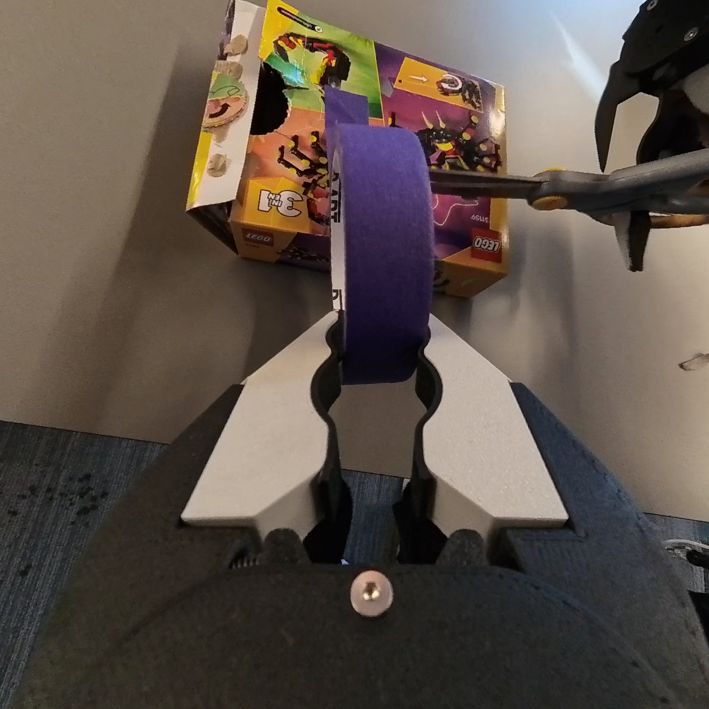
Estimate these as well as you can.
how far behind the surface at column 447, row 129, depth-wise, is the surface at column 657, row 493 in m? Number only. 0.033
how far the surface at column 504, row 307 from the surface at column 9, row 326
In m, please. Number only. 0.284
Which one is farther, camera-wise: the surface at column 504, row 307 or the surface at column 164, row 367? surface at column 504, row 307
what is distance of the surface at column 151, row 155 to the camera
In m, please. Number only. 0.218
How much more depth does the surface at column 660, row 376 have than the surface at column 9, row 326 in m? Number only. 0.079
